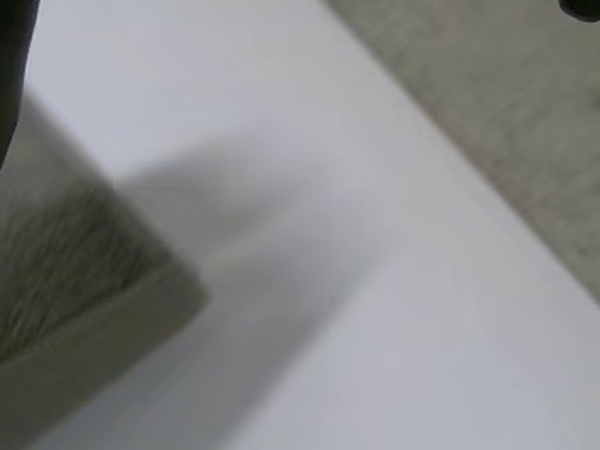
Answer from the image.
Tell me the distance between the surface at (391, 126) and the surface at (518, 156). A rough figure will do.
approx. 11cm
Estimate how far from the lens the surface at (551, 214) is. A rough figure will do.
approx. 52cm
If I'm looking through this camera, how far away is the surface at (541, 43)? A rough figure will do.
approx. 48cm
